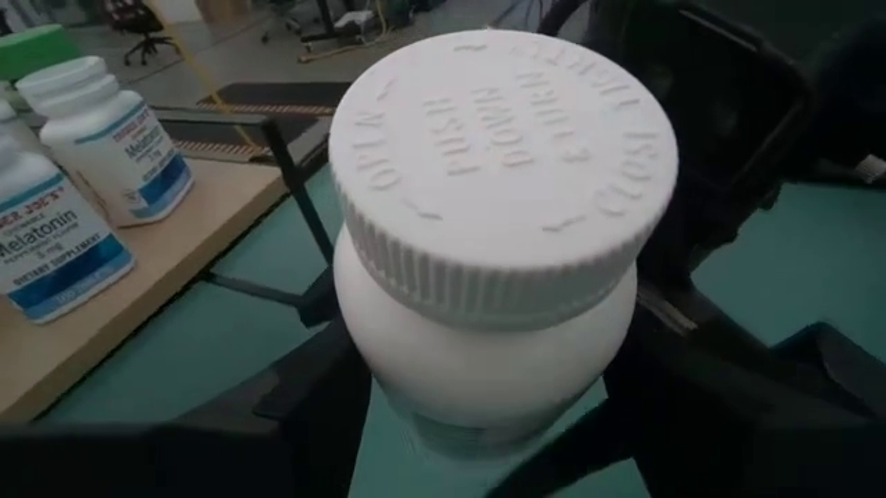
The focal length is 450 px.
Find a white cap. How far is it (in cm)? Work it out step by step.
Position in the image: (503, 144)
Opposite edges: (335, 180), (674, 180)
Apparent size = 674 − 335 = 339 px
Actual size ≈ 4.4 cm
Distance = focal length × actual size ÷ apparent size = 450 × 4.4 ÷ 339 = 5.8 cm
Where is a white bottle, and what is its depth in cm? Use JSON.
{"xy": [103, 133], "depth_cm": 22.1}
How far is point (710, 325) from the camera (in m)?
0.107
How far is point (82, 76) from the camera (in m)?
0.219
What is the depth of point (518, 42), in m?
0.073
